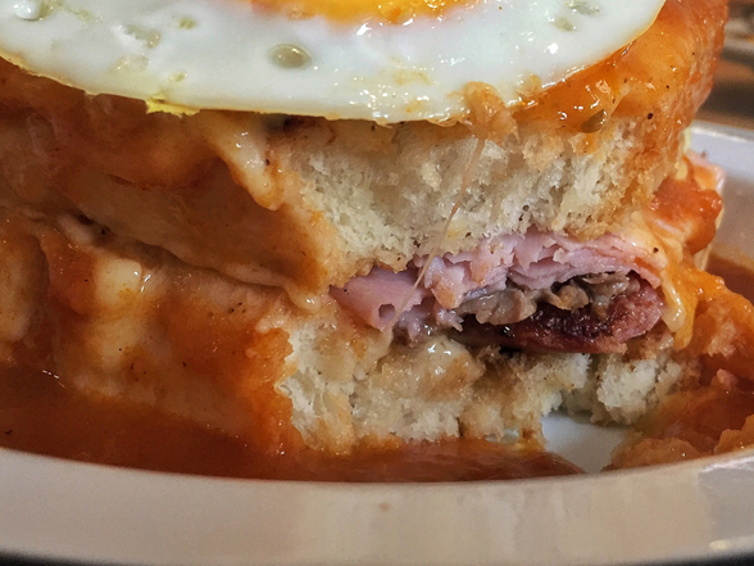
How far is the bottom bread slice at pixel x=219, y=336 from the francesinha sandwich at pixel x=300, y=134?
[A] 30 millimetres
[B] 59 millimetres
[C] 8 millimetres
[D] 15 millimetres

[A] 30 millimetres

